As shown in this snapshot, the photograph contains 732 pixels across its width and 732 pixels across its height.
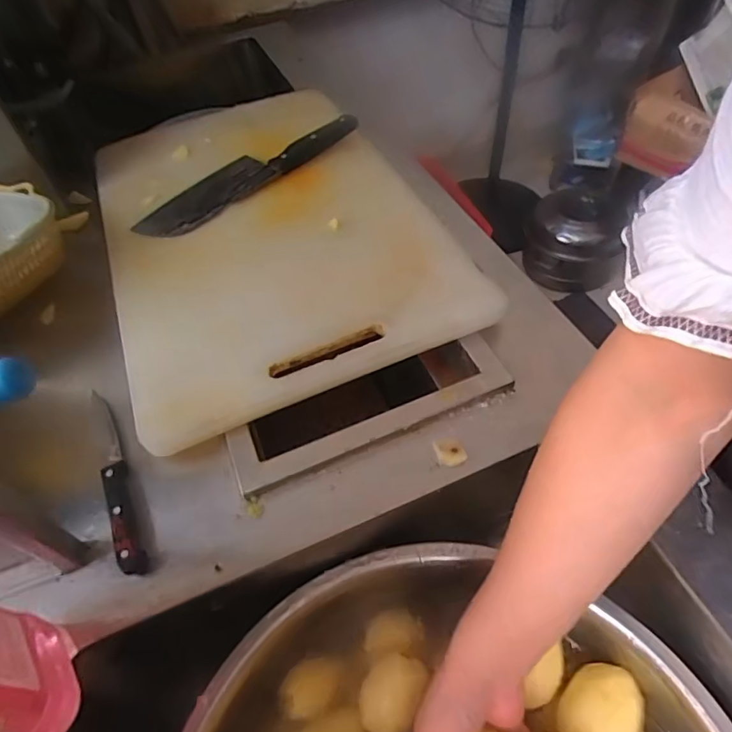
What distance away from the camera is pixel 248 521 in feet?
1.284

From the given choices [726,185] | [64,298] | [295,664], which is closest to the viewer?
[726,185]

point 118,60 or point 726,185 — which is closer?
point 726,185

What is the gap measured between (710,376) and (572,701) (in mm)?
279

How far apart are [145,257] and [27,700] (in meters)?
0.386

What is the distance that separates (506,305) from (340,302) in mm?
157

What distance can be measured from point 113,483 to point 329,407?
194 mm

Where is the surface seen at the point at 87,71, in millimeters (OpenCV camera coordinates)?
(-513, -542, 929)

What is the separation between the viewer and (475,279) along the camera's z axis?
492mm

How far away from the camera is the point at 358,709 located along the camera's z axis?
1.327 ft

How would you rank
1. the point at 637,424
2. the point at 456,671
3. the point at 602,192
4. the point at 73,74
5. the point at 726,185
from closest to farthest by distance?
the point at 726,185 < the point at 637,424 < the point at 456,671 < the point at 73,74 < the point at 602,192

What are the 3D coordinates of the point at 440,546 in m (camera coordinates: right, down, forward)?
(0.061, 0.149, 0.416)

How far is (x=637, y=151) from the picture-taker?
1.336 metres

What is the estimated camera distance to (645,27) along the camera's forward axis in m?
1.500

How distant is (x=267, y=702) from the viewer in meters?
0.400

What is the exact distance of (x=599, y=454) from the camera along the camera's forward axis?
27.3 cm

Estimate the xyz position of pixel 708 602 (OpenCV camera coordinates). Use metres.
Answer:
(0.225, 0.155, 0.331)

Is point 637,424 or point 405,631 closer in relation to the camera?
point 637,424

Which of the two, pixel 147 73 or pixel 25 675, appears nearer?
pixel 25 675

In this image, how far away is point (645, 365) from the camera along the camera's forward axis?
0.259 metres

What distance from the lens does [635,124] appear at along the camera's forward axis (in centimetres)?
128.8

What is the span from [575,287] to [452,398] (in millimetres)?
1271

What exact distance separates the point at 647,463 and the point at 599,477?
0.025m
